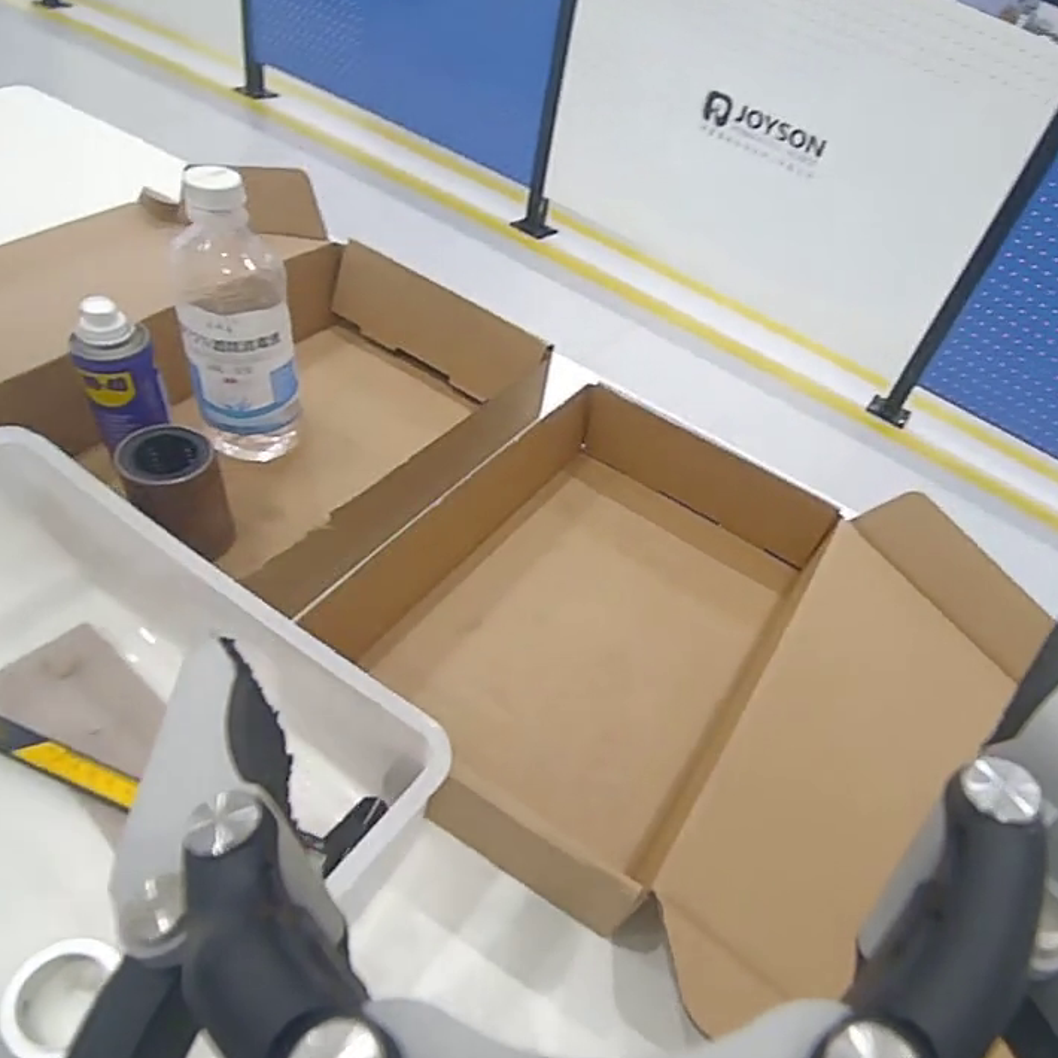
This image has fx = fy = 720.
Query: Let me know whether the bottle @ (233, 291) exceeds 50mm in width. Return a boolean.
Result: True
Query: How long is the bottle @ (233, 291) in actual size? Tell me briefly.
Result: The longest side of the bottle @ (233, 291) is approximately 181mm.
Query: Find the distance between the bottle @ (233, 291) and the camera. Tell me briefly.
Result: Looking through the camera, the bottle @ (233, 291) is about 406mm away.
